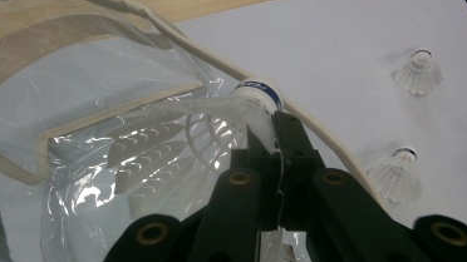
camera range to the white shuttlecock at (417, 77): 44.4 centimetres.
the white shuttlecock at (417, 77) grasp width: 6.0 centimetres.
